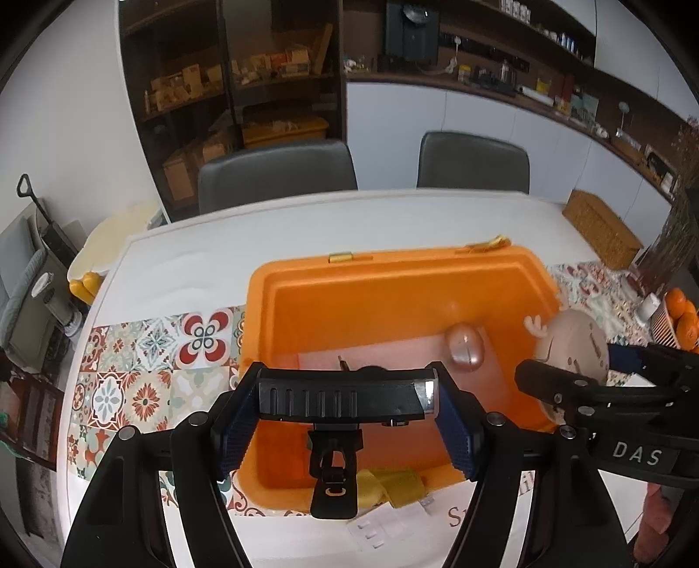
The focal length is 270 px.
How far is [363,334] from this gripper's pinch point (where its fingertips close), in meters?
0.18

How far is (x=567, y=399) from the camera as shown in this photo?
8.4 cm

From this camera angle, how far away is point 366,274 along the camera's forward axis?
0.24m

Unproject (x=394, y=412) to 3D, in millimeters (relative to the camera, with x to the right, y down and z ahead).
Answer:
(18, 43, 93)

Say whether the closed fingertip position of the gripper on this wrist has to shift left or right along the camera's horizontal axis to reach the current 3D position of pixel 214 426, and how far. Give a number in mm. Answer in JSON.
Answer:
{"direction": "left", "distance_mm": 40}

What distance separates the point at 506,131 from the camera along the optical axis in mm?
903

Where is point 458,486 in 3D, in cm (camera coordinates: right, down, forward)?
(12.4, 21.0, 22.4)

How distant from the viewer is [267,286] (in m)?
0.22

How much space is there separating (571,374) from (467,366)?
8.08 inches

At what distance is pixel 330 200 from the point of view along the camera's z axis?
0.57 m

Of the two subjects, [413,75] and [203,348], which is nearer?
[203,348]

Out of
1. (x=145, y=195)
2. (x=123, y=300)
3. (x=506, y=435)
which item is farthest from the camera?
(x=145, y=195)

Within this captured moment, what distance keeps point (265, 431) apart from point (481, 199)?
689 millimetres

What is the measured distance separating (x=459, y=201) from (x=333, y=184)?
308 millimetres

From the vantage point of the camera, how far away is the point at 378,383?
0.10 m

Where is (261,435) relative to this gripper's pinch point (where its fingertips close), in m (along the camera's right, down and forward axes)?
(-0.053, 0.052, 0.016)

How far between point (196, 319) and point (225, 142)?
3.204 feet

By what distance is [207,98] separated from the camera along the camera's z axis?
2.444 ft

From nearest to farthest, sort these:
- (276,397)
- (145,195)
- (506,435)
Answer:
(506,435), (276,397), (145,195)

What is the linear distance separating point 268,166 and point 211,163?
0.14 meters

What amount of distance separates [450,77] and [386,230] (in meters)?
1.22

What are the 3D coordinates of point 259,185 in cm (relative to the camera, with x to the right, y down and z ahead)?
(-20.2, -26.1, 56.6)

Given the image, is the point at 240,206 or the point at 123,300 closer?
the point at 123,300

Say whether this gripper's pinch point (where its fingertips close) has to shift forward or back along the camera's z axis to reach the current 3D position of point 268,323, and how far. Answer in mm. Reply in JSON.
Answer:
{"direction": "forward", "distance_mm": 77}

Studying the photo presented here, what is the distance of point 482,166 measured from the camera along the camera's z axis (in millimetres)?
613

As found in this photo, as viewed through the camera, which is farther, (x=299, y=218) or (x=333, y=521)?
(x=299, y=218)

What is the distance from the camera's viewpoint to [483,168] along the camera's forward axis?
0.61 m
